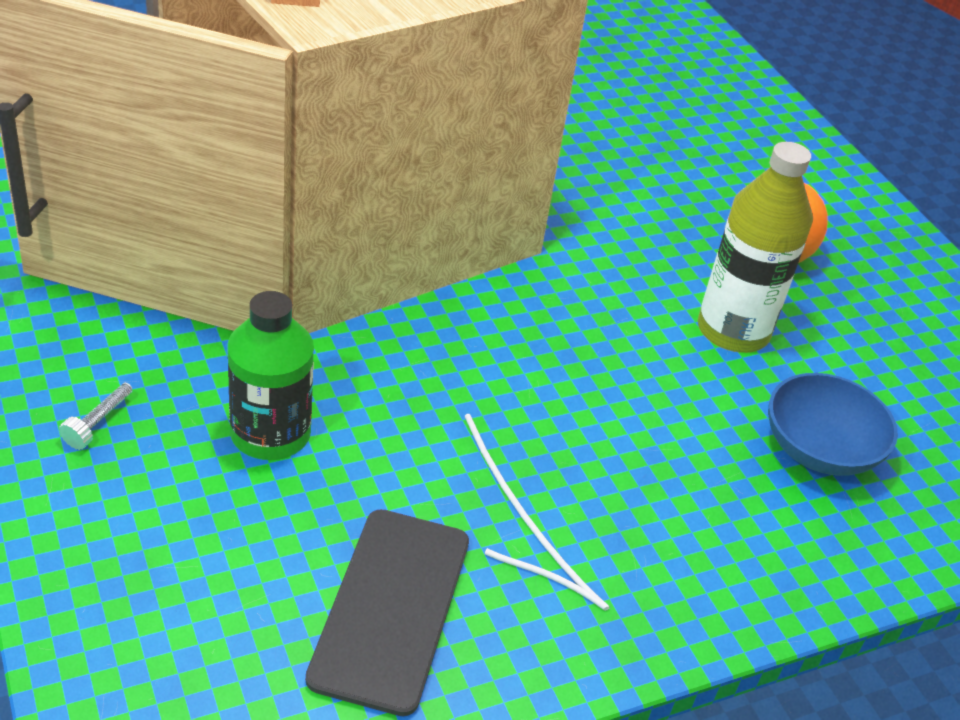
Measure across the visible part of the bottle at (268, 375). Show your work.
Actual size ≈ 6.0 cm
Edges: (228, 375), (312, 375)
Size in the image = 312 − 228 = 84 px
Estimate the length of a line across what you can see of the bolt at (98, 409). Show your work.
Actual size ≈ 6.6 cm
Edges: (66, 442), (125, 383)
Size in the image = √((125 − 66)² + (442 − 383)²) = 83 px
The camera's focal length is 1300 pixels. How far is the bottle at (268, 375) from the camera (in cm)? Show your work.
Depth = focal length × actual size / size in the image = 1300 × 6.0 / 84 = 92.9 cm
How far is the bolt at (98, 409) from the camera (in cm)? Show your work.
Depth = focal length × actual size / size in the image = 1300 × 6.6 / 83 = 103.4 cm
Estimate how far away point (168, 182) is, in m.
0.992
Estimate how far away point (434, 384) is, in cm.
106.4
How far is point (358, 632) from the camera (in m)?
0.871
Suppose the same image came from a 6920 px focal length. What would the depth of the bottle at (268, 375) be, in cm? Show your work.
Depth = focal length × actual size / size in the image = 6920 × 6.0 / 84 = 494.3 cm
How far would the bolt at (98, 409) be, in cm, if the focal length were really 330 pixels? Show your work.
Depth = focal length × actual size / size in the image = 330 × 6.6 / 83 = 26.2 cm
